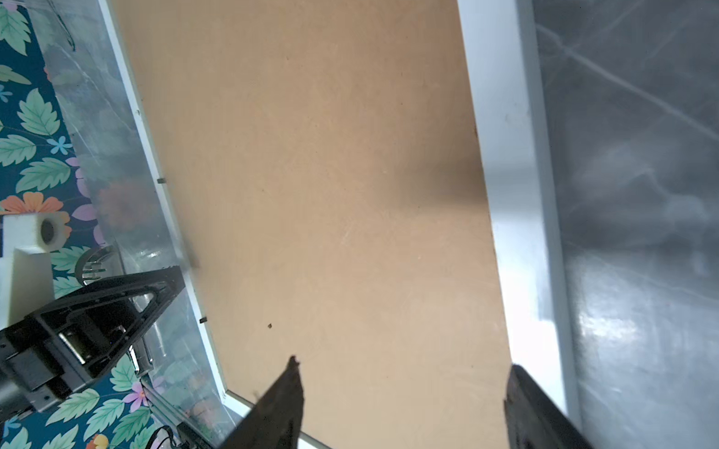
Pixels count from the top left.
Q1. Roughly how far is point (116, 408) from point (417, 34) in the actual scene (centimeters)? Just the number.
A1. 92.3

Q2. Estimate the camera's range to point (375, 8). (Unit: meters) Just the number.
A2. 0.126

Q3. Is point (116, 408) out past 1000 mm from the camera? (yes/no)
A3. no

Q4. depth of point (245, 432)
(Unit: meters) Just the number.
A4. 0.072

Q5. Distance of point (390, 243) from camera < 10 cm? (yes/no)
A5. no

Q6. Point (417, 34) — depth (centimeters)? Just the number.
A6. 11.7

